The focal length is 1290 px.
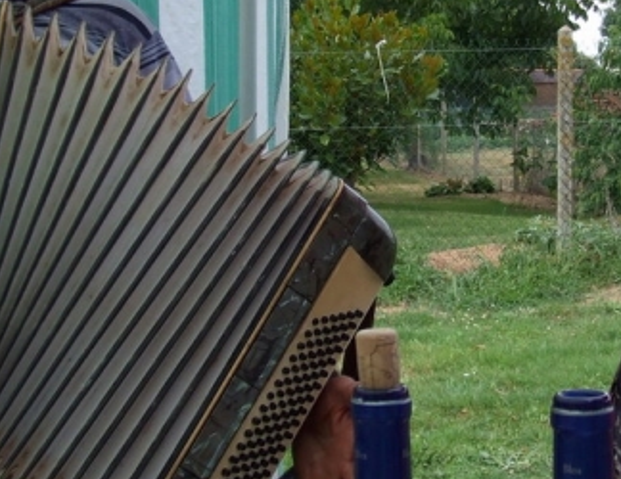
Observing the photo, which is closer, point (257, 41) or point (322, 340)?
point (322, 340)

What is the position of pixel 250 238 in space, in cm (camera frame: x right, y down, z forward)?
(-7, 0, 150)

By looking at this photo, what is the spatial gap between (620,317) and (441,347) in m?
1.05

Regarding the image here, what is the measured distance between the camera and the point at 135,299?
1.54 meters

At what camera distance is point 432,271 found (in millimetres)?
7641

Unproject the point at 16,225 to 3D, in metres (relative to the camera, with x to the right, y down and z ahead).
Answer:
(-0.35, -0.02, 1.56)

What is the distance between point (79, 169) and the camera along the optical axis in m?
1.56

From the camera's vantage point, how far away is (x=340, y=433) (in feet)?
4.91

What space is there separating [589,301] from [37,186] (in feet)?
19.1

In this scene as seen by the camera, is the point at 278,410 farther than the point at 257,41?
No

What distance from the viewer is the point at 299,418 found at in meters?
1.46

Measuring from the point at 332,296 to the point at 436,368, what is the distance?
14.4 ft

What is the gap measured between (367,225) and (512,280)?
19.6ft

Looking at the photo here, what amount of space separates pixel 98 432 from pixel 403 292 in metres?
5.97

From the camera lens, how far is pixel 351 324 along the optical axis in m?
1.47

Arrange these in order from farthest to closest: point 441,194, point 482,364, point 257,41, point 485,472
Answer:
1. point 441,194
2. point 482,364
3. point 485,472
4. point 257,41

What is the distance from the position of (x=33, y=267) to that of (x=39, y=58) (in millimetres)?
252

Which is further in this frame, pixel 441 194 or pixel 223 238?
pixel 441 194

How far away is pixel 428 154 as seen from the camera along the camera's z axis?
1076 centimetres

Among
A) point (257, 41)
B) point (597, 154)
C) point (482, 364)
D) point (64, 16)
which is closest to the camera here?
point (64, 16)

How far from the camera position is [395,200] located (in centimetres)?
1142

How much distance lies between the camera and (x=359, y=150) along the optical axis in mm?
8986

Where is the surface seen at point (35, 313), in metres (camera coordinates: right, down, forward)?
(-0.33, 0.09, 1.56)
